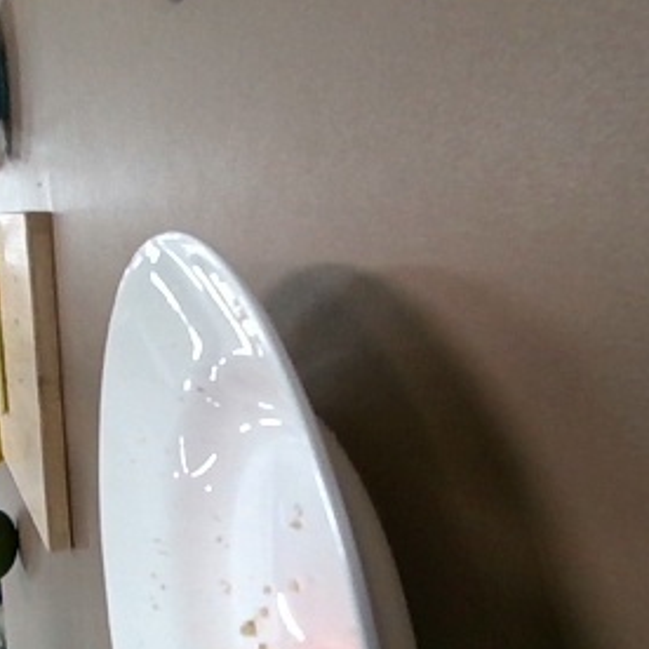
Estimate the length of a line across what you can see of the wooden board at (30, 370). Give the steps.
Real size ≈ 23.4 cm
Edges: (16, 216), (46, 543)
Apparent size = √((46 - 16)² + (543 - 216)²) = 328 px
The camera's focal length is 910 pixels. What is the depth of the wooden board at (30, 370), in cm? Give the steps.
Distance = focal length × real size / apparent size = 910 × 23.4 / 328 = 64.9 cm
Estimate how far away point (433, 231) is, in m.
0.17
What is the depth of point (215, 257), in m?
0.17
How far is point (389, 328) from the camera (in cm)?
19.0
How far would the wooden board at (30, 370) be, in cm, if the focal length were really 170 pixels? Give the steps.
Distance = focal length × real size / apparent size = 170 × 23.4 / 328 = 12.1 cm
